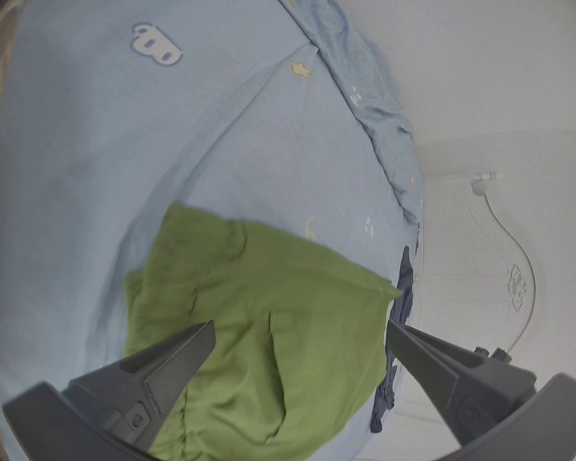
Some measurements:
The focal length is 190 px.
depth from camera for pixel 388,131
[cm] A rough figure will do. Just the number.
41
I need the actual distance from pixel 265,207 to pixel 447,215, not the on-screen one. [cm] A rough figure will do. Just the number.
120
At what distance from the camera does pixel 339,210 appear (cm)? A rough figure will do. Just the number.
27
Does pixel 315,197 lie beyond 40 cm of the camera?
no
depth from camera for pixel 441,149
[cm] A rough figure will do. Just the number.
115
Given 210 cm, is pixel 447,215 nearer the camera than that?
yes
